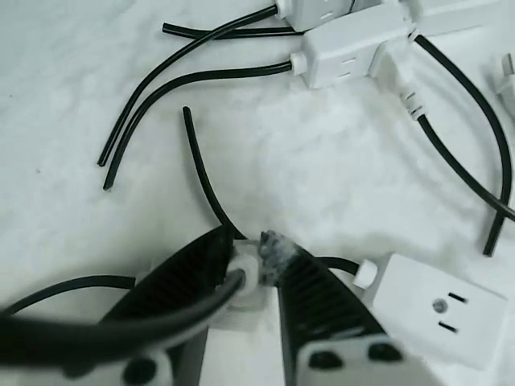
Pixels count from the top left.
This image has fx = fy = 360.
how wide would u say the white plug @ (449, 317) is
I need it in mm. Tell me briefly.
Best guess: 30 mm.
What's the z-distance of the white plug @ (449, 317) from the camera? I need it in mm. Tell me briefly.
Around 136 mm.
